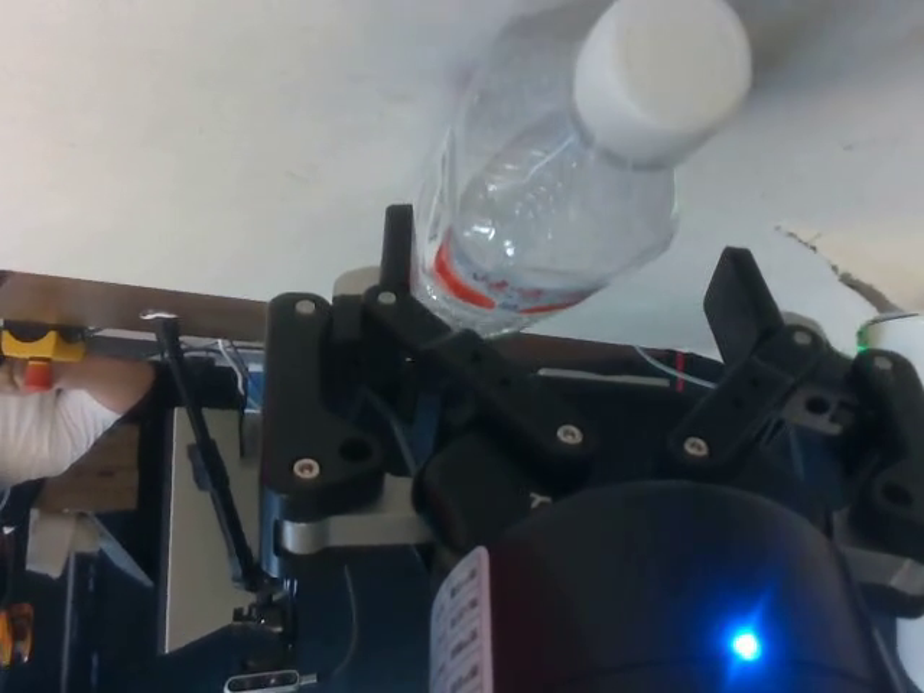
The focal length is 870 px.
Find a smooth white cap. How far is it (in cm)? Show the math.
Pixel: (660, 65)
Opposite edges: (573, 83), (751, 83)
Apparent size = 751 − 573 = 178 px
Actual size ≈ 3.4 cm
Depth = focal length × actual size ÷ apparent size = 870 × 3.4 ÷ 178 = 16.6 cm
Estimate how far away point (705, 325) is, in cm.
71.0
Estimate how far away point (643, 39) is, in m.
0.167
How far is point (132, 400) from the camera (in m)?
1.806
